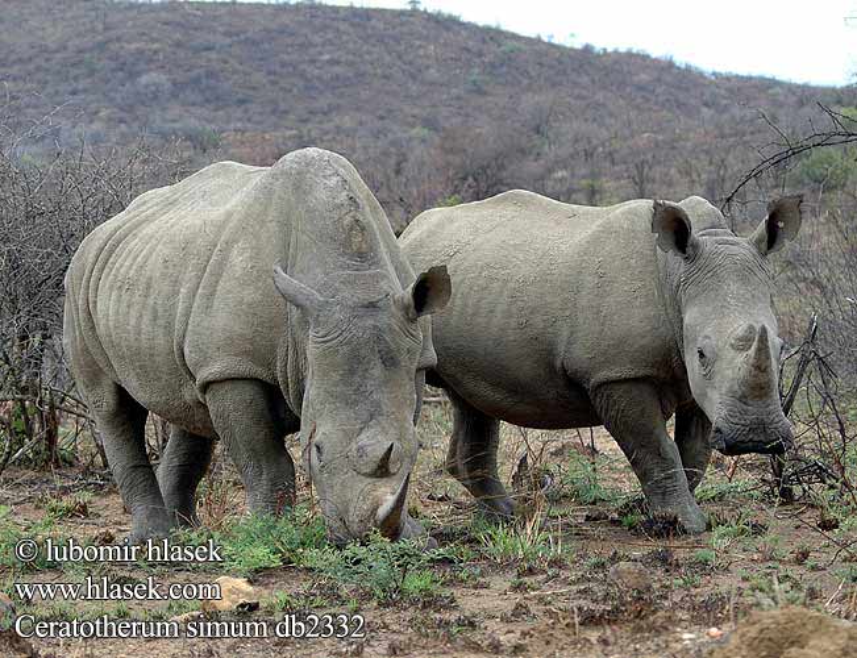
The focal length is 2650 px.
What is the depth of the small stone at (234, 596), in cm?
1015.6
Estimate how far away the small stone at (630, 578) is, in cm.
1028.9
